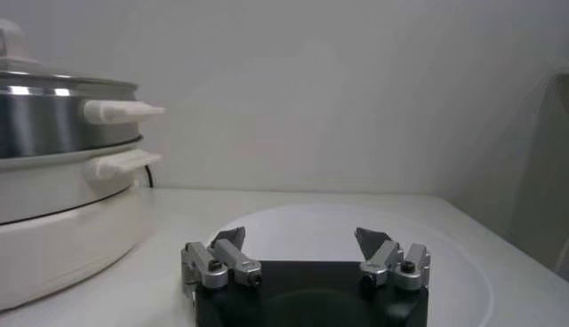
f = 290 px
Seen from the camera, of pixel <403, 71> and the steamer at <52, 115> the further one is pixel <403, 71>.
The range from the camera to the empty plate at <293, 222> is 454 mm.
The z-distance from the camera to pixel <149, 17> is 606 mm.
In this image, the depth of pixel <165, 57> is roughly 621 mm.
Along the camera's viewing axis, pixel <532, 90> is 603 mm out.
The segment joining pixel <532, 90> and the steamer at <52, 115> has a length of 811 mm.
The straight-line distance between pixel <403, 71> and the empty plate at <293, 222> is 392 mm.
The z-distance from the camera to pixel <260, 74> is 616 mm.
